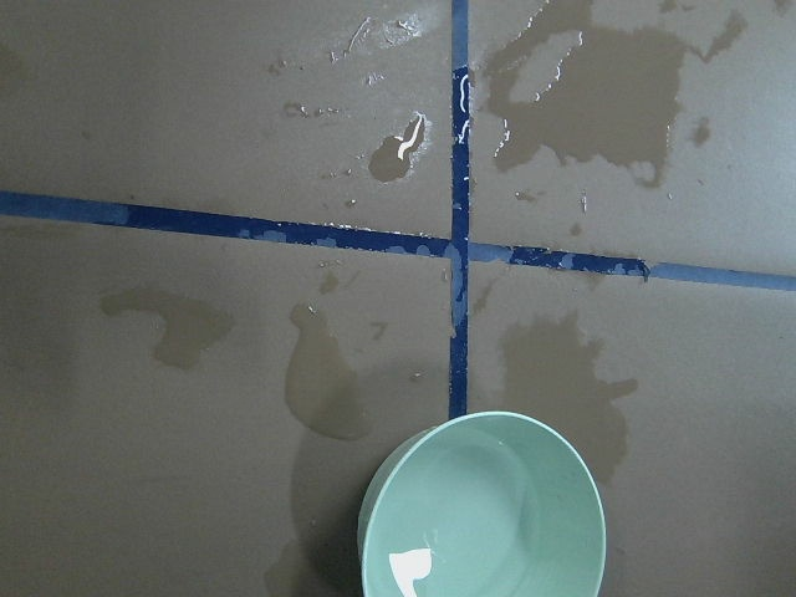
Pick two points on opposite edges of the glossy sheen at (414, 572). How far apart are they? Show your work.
Actual span ≈ 1.9 cm
Opposite edges: (393, 577), (431, 569)
Span in pixels = √((431 - 393)² + (577 - 569)²) = 39 px
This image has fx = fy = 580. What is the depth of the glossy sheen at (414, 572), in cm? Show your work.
Distance from the camera = focal length · actual span / span in pixels = 580 · 1.9 / 39 = 28.3 cm
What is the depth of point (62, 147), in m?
0.24
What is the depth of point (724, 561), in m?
0.35
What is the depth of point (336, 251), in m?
0.28
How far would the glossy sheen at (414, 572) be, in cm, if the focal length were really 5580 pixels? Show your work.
Distance from the camera = focal length · actual span / span in pixels = 5580 · 1.9 / 39 = 271.8 cm
